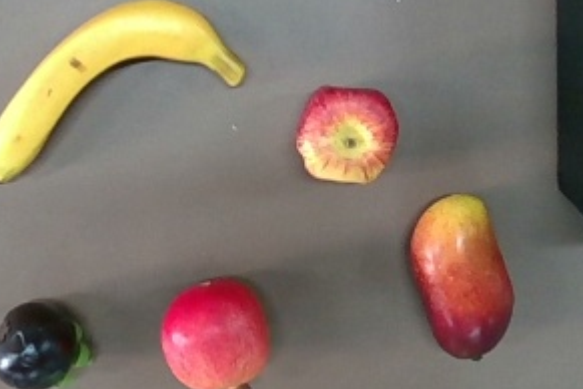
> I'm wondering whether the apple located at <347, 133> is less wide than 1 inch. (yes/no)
no
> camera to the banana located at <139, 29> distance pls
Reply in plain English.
The camera's distance to the banana located at <139, 29> comes out to 19.9 inches.
